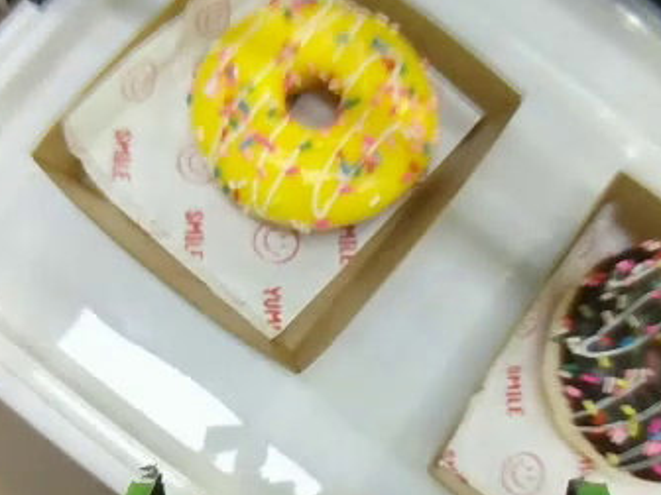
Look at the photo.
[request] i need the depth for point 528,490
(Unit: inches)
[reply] 10 in from the camera.
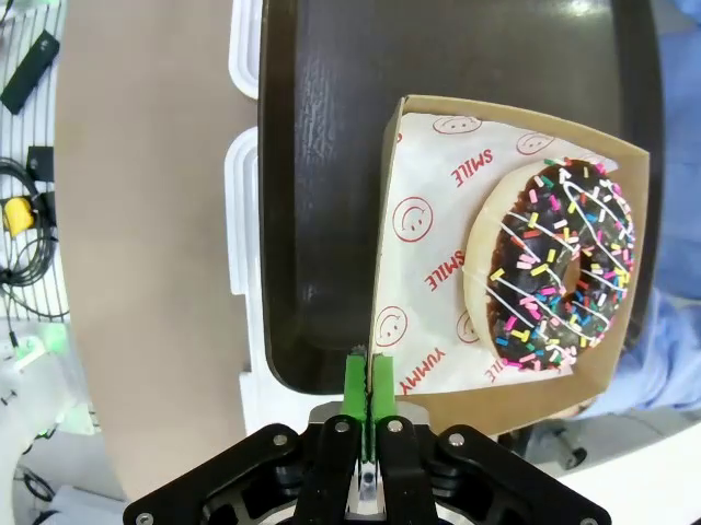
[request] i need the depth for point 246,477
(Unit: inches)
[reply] 3 in from the camera.
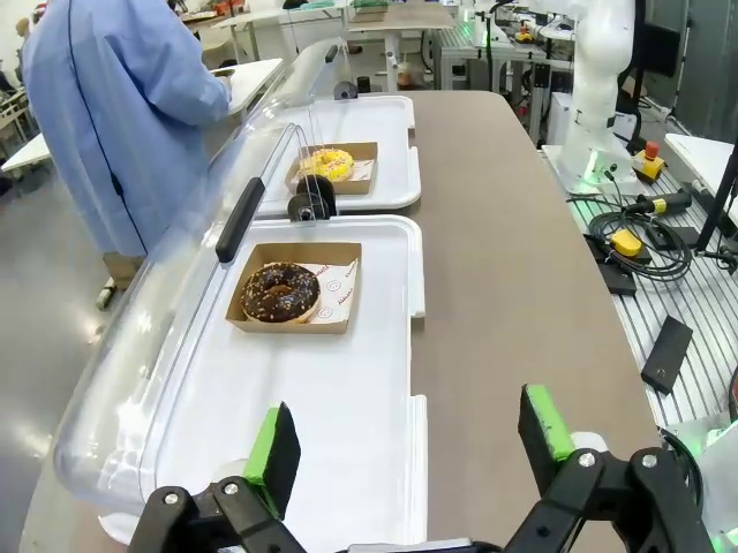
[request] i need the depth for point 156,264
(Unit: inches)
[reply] 12 in from the camera.
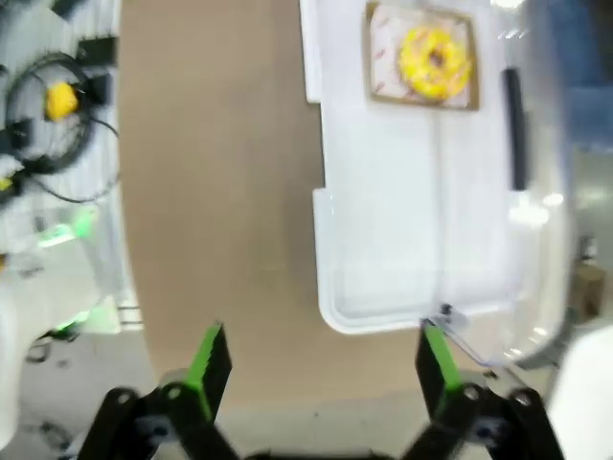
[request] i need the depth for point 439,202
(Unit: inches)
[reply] 16 in from the camera.
